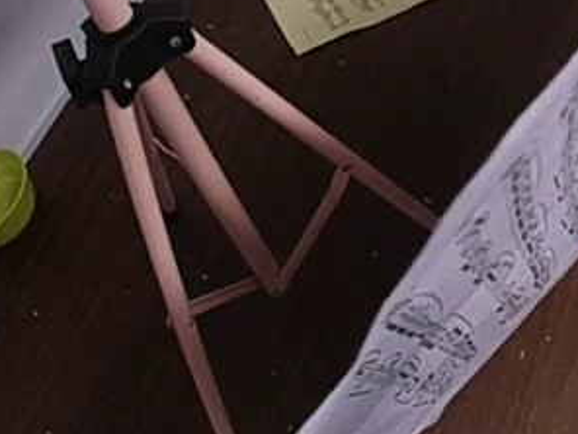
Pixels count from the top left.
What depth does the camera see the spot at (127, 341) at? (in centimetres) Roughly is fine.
Depth: 57 cm.
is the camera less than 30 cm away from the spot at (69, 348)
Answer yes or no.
no
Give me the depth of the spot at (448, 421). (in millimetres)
The depth is 456 mm.
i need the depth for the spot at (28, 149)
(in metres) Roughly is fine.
Roughly 0.74 m.
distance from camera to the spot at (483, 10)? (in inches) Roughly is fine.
The depth is 26 in.
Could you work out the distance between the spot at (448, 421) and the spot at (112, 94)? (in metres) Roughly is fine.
roughly 0.33 m
